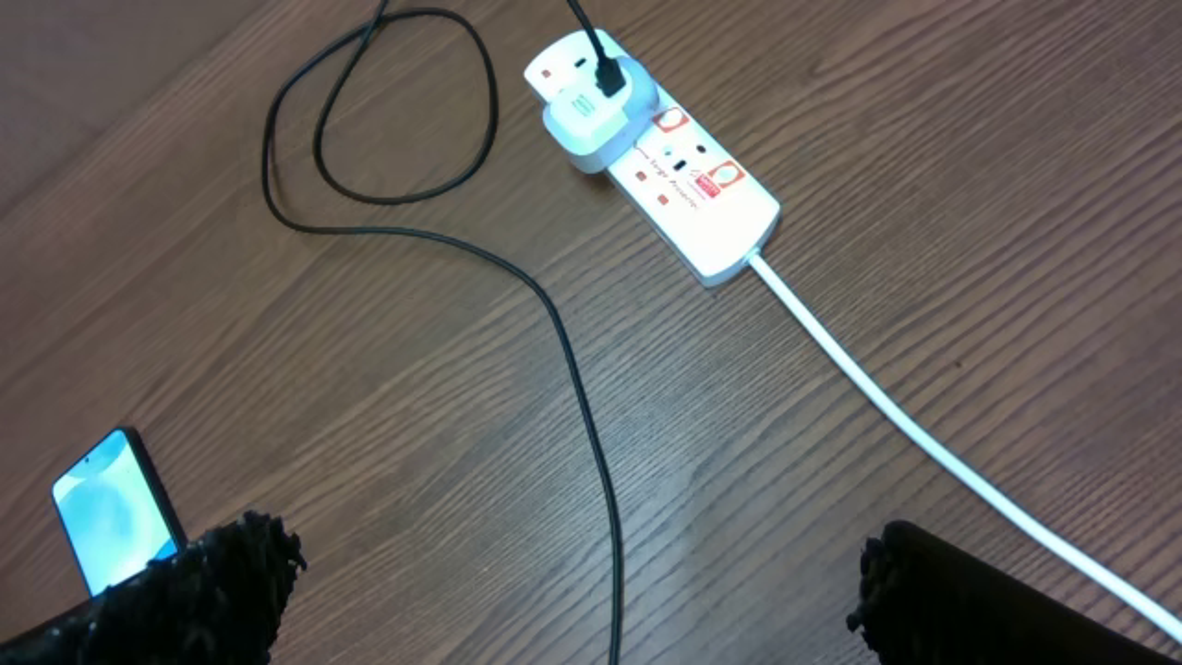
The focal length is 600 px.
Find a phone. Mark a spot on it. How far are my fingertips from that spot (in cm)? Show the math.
Where the fingertips would meet: pixel (584, 550), depth ≈ 9.5 cm
Phone: pixel (117, 514), depth ≈ 42.4 cm
Ahead = object depth − fingertip depth = 42.4 − 9.5 = 32.9 cm
Right of the fingertips ≈ -33.5 cm
Down from the fingertips ≈ 9.7 cm
Total distance = √(ahead² + right² + down²) = √(32.9² + (-33.5)² + 9.7²) = 47.9 cm
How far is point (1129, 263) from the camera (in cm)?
33.0
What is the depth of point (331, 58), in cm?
49.7
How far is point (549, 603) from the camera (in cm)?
35.2
